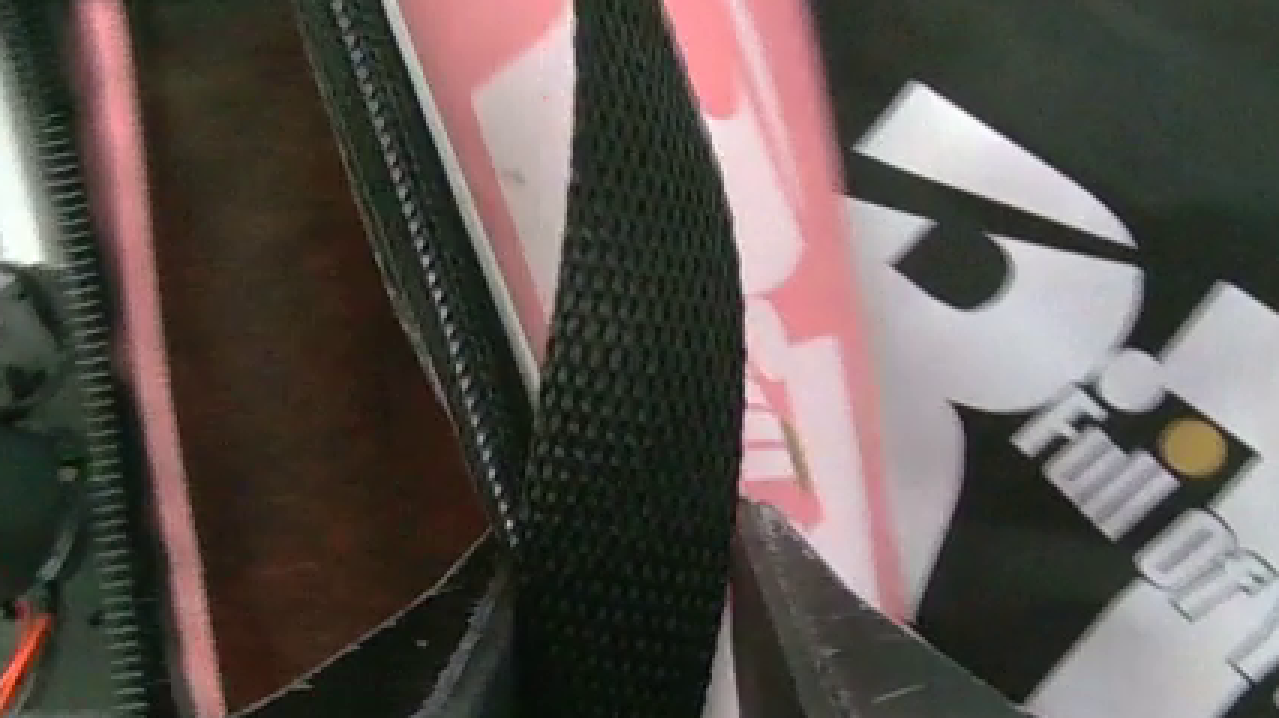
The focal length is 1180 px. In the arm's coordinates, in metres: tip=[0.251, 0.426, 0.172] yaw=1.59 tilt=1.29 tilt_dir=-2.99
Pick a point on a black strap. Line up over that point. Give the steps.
Black strap: at (625, 205)
Where the gripper would land: (643, 525)
Offset right in the picture: about 0.018 m
Offset up in the picture: about 0.019 m
Picture right, in the arm's axes = (cos(yaw), sin(yaw)) = (cos(1.59), sin(1.59)) = (-0.019, 1.000)
Picture up, in the arm's axes = (-sin(yaw), cos(yaw)) = (-1.000, -0.019)
Move = offset right * picture right + offset up * picture up = 0.018 * (-0.019, 1.000) + 0.019 * (-1.000, -0.019) = (-0.019, 0.018) m
Goal = tip + move = (0.251, 0.426) + (-0.019, 0.018) = (0.232, 0.444) m
Distance to move = sqrt((-0.019)^2 + 0.018^2) = 0.026 m
Lined up to begin with (within 0.02 m)? 0.026 >= 0.02, so no
